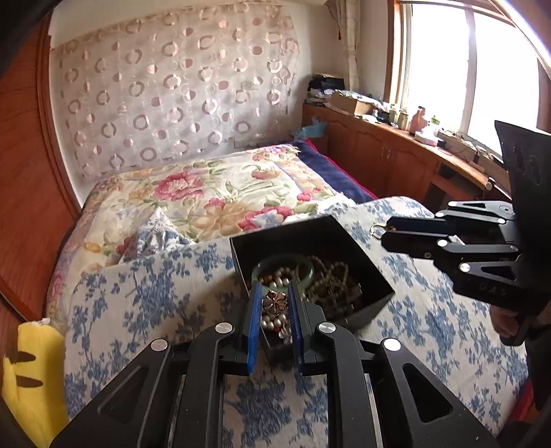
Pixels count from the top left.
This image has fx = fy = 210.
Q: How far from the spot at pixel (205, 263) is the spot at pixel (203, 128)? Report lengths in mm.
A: 1843 millimetres
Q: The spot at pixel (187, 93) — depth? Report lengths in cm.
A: 142.3 centimetres
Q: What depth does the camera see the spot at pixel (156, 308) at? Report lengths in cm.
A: 21.1 centimetres
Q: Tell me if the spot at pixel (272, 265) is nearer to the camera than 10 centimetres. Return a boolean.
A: False
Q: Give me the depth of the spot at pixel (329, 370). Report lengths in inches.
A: 2.5 inches
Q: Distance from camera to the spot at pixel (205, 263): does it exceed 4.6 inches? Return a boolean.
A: True
